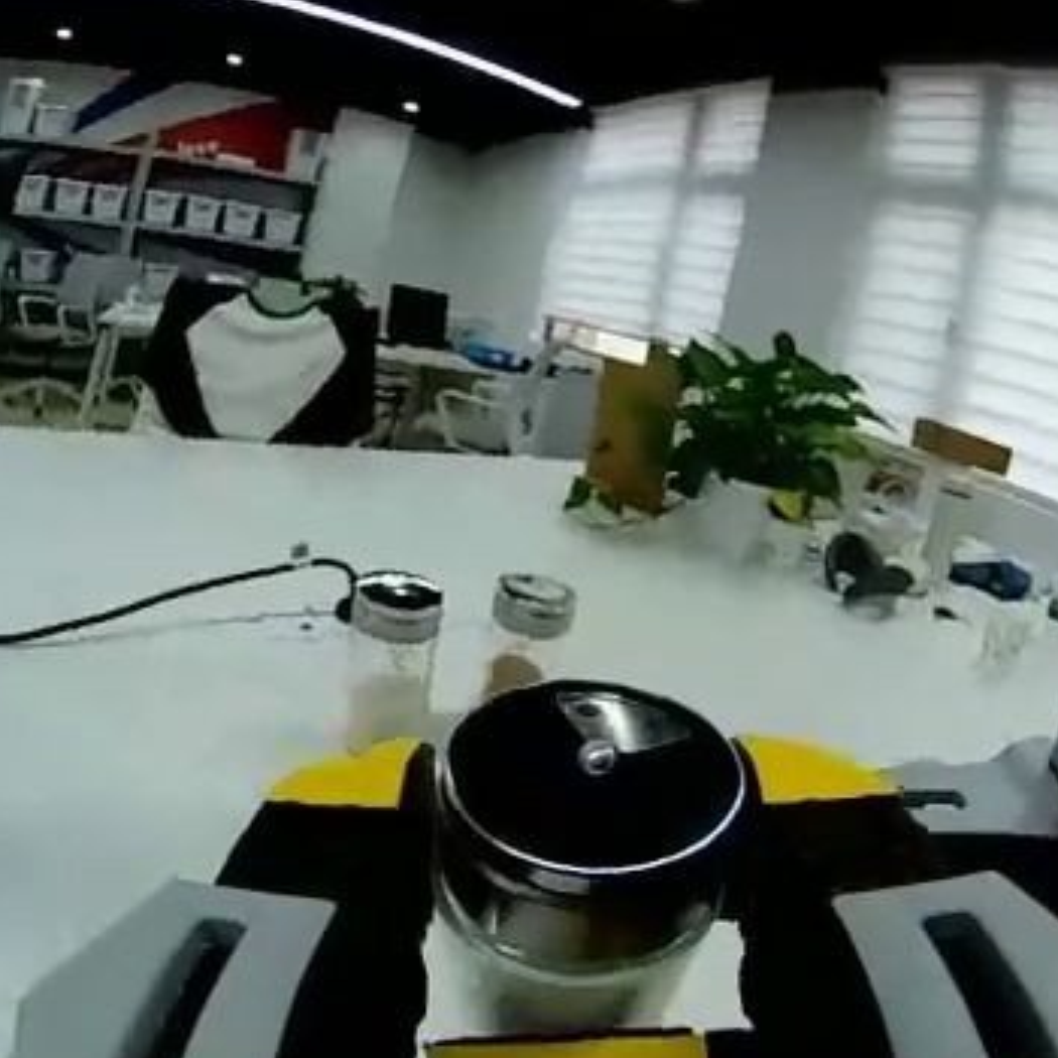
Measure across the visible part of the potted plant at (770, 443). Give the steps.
Real size ≈ 30.8 cm
Edge pixels: (703, 341), (809, 503)
Apparent size = √((809 − 703)² + (503 − 341)²) = 194 px
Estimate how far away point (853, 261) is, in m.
2.599
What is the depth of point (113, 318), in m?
2.226
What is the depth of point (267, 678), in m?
0.417
